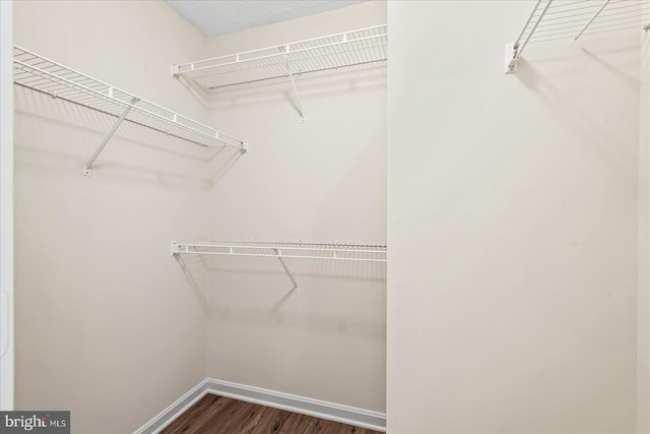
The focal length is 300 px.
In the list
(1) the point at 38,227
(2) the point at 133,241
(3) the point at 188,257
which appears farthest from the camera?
(3) the point at 188,257

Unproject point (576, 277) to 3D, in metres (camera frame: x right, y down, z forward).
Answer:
(0.82, 0.20, 0.98)

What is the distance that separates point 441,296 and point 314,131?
1198mm

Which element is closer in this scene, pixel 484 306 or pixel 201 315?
pixel 484 306

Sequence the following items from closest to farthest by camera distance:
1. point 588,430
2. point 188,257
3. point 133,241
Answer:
point 588,430 → point 133,241 → point 188,257

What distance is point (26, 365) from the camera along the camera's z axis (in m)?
1.14

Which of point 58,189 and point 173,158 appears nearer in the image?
point 58,189

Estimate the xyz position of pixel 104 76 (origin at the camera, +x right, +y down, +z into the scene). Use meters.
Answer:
(-1.03, -0.65, 1.41)

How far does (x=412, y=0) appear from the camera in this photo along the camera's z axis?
114 cm

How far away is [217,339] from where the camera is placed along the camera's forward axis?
6.77 feet

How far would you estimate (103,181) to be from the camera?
4.62ft

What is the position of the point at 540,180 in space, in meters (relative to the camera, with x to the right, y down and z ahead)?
(0.72, -0.12, 1.01)

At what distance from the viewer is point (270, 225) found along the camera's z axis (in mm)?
1940

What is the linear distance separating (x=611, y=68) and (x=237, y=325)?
2192 millimetres

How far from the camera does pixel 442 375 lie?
1106mm

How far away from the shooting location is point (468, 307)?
1.08 metres

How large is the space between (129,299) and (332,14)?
6.37 ft

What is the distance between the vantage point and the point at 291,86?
188cm

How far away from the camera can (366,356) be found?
1758mm

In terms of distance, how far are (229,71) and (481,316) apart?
1901 mm

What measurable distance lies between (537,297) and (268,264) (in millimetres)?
1427

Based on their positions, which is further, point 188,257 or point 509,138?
point 188,257

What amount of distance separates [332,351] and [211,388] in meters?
0.93
